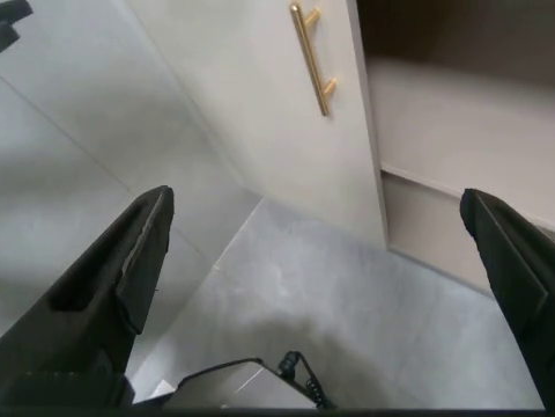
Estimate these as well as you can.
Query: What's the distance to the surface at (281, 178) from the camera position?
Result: Measured from the camera, the surface at (281, 178) is 73.4 cm away.
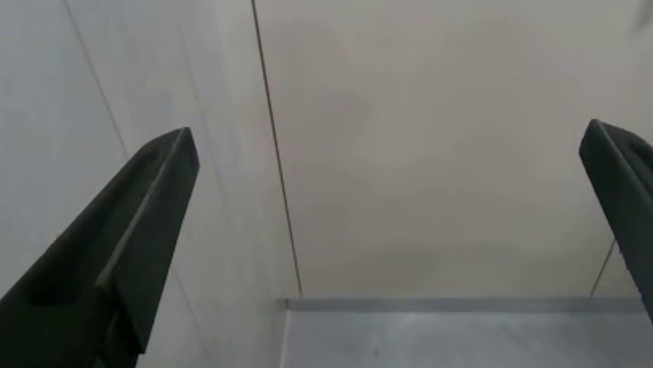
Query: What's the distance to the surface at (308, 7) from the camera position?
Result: Measured from the camera, the surface at (308, 7) is 42.4 cm away.
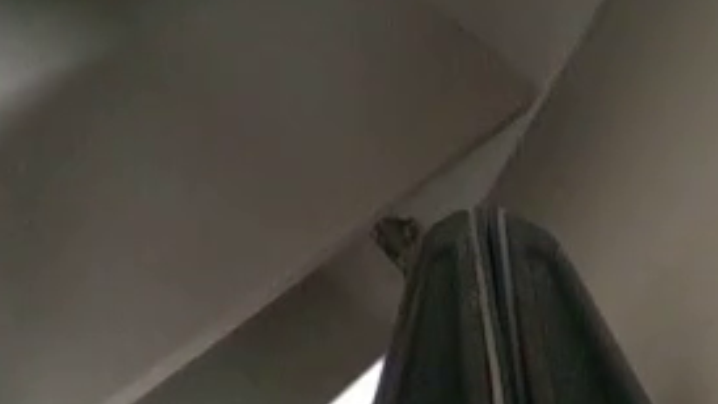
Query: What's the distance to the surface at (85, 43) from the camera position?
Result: Measured from the camera, the surface at (85, 43) is 41.1 cm away.
